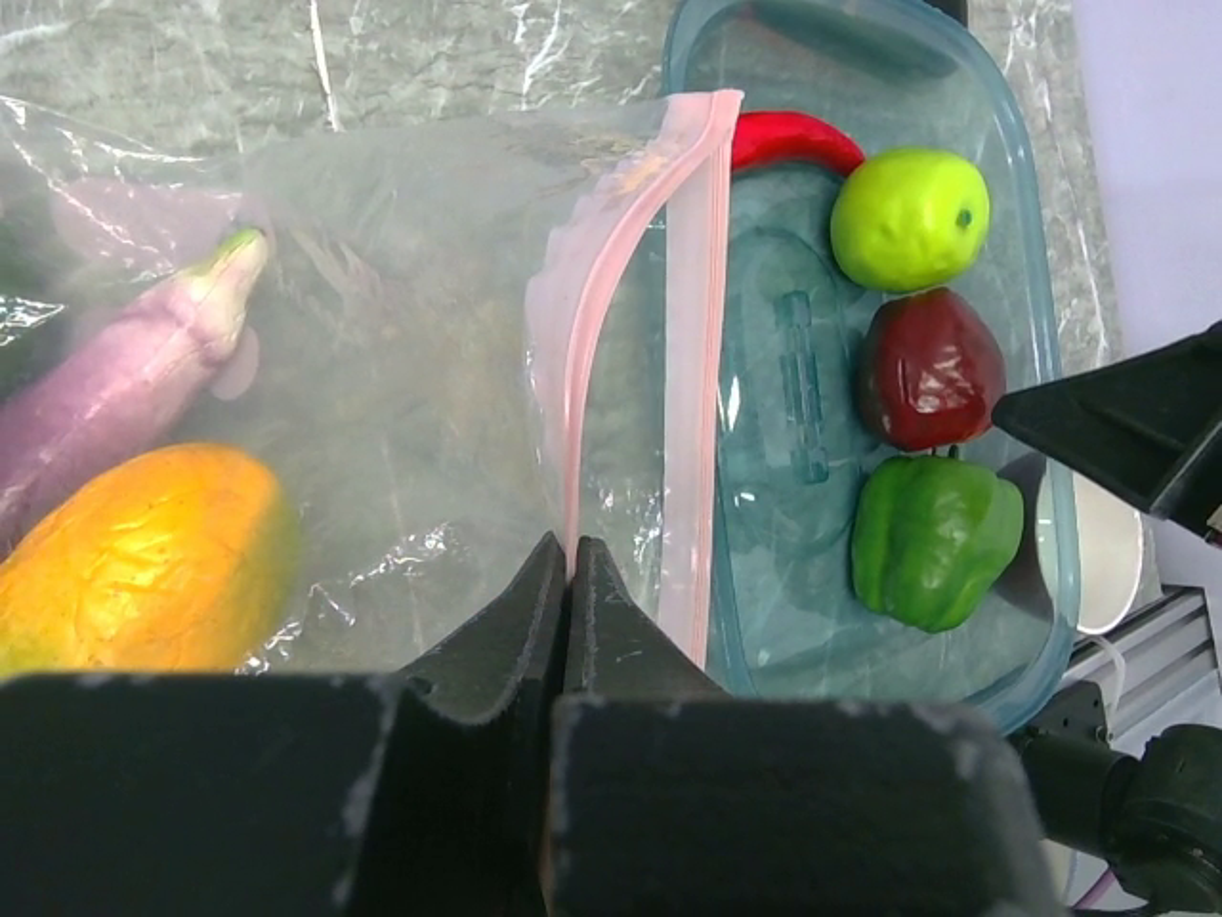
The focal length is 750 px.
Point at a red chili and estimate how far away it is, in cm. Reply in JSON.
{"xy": [770, 138], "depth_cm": 38.2}
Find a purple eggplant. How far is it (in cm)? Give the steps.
Pixel: (117, 396)
Edge pixels: (90, 339), (161, 436)
Apparent size = sqrt((161 - 90)^2 + (436 - 339)^2) = 120 px
True size: about 3.4 cm
Distance from the camera = focal length * true size / apparent size = 750 * 3.4 / 120 = 21.2 cm
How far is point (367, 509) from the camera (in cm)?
29.6
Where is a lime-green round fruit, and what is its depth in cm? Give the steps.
Pixel: (909, 214)
Edge pixels: (831, 220), (988, 220)
Apparent size = 988 - 831 = 157 px
True size: about 8.0 cm
Distance from the camera = focal length * true size / apparent size = 750 * 8.0 / 157 = 38.2 cm
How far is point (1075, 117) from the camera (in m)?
0.589
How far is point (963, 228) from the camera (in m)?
0.382
